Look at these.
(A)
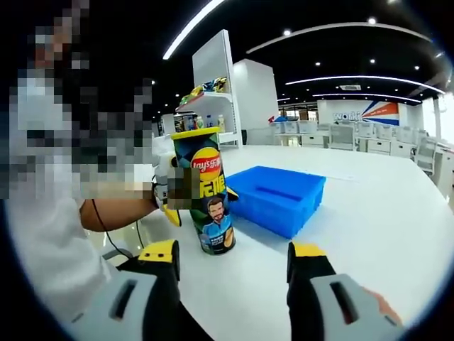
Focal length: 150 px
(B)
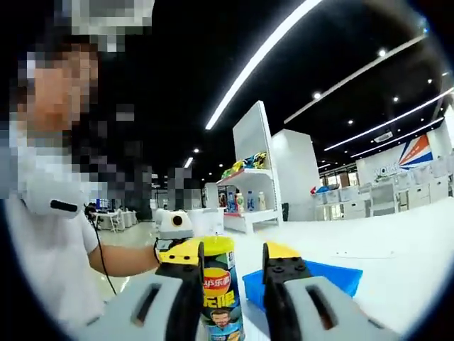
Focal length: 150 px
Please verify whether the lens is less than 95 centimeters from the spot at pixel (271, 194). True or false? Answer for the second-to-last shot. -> true
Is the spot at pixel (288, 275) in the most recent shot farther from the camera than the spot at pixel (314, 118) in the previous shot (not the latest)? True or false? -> false
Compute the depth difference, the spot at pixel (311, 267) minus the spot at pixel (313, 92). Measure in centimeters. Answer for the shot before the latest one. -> -491.2 centimeters
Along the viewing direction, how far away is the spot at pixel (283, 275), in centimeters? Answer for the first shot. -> 17.1 centimeters
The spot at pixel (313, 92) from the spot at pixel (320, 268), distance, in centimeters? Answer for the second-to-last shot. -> 676.0 centimeters
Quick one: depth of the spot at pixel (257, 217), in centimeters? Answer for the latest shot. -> 118.1 centimeters
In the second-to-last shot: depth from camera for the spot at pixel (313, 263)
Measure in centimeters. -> 6.7 centimeters
